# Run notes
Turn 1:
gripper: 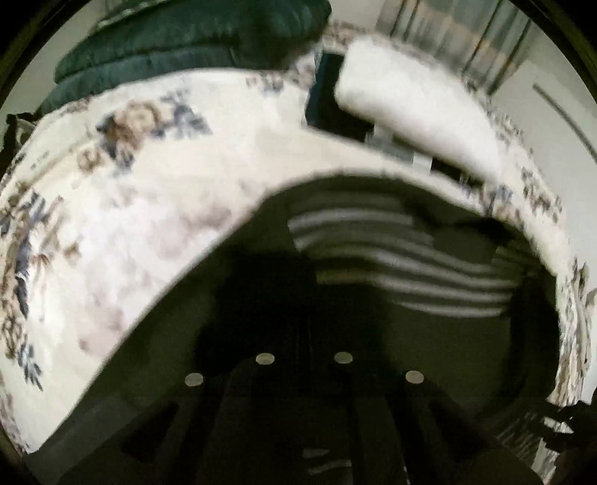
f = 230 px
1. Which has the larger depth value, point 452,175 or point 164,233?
Point 452,175.
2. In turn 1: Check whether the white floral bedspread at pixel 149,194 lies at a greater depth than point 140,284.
Yes.
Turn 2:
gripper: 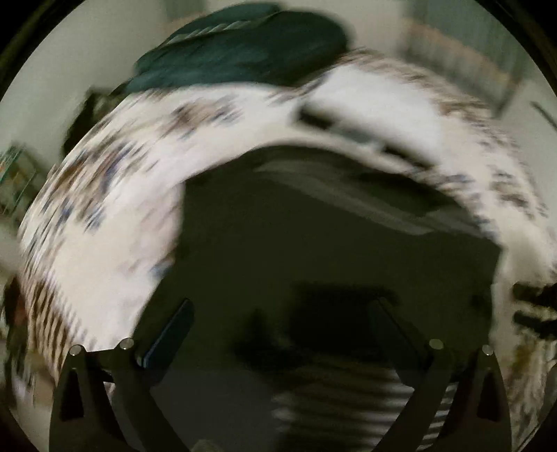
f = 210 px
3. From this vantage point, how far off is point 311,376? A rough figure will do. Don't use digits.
Seventeen centimetres.
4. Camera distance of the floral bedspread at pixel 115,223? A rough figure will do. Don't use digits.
Twenty-seven centimetres.
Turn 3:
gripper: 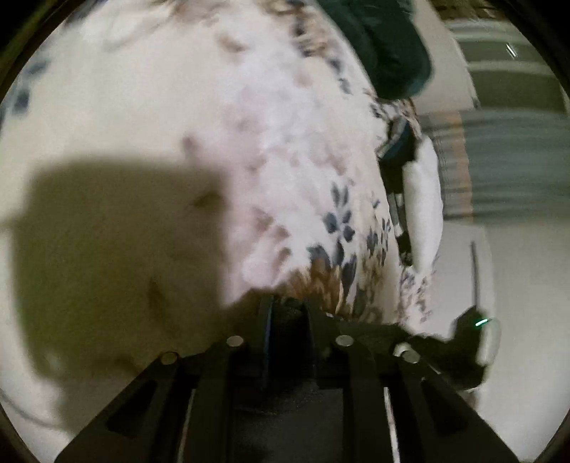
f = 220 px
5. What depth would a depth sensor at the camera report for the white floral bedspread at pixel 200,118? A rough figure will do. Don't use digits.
Ten centimetres.
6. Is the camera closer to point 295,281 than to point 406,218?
Yes.
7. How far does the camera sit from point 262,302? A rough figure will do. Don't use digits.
Eleven centimetres.
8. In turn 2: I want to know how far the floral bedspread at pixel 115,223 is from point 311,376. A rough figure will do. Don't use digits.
Thirty-five centimetres.
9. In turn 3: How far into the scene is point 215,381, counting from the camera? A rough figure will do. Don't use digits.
Six centimetres.
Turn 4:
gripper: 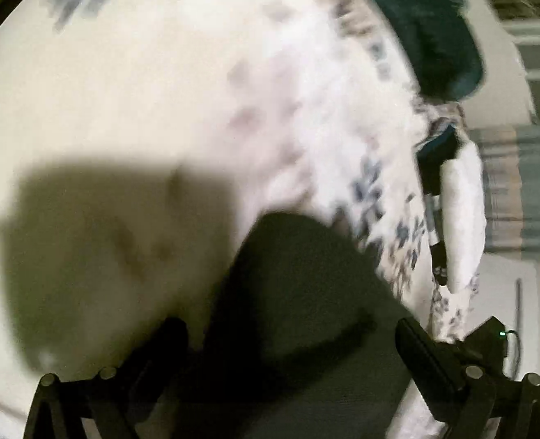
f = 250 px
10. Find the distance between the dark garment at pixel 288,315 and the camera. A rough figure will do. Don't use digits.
Thirteen centimetres.
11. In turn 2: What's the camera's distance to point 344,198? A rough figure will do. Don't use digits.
Twenty-seven centimetres.
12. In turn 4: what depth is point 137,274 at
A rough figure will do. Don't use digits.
Nine centimetres.
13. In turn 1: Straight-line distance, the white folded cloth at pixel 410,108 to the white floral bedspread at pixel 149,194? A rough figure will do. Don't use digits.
Twenty-nine centimetres.
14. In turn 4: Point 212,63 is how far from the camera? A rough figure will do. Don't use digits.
Twelve centimetres.
